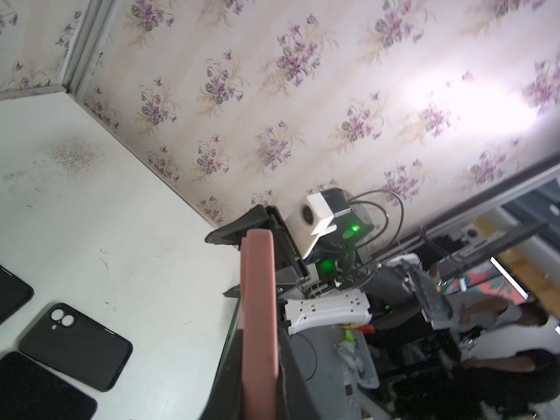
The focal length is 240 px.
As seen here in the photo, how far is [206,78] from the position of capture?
2.063ft

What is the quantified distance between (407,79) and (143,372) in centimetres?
82.7

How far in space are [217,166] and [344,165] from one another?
15.60 inches

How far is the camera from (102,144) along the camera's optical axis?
0.595 meters

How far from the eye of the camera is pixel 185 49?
596mm

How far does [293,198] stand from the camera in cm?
79.4

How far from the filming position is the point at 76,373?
341mm

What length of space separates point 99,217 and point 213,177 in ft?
1.157

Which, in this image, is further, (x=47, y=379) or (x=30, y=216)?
(x=30, y=216)

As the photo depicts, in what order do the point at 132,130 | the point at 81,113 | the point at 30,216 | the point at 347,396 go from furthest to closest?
1. the point at 347,396
2. the point at 132,130
3. the point at 81,113
4. the point at 30,216

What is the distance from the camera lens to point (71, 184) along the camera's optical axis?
1.579 ft

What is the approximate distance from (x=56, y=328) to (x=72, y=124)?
1.535 ft

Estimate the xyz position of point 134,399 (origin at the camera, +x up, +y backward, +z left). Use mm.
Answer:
(-302, -385, 248)

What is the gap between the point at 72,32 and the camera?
21.50 inches

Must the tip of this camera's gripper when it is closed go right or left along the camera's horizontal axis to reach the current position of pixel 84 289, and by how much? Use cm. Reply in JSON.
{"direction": "left", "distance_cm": 35.2}

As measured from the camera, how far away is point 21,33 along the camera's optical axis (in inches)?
17.69

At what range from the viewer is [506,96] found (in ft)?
1.991

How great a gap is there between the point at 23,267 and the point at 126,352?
215 millimetres

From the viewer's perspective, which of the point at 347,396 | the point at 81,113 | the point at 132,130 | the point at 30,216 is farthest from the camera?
the point at 347,396

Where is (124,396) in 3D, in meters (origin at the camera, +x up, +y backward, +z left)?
(-0.291, -0.378, 0.262)

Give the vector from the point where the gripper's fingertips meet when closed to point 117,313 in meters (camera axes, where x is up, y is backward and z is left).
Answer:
(-0.135, -0.334, 0.304)

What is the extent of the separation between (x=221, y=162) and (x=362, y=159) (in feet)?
1.404

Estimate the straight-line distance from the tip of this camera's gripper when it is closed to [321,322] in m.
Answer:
0.501

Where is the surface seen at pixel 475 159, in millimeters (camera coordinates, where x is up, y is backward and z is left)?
(128, -680, -520)

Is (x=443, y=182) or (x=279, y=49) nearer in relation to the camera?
(x=279, y=49)

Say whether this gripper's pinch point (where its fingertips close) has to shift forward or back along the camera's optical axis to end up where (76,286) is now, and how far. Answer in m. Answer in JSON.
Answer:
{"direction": "forward", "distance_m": 0.306}
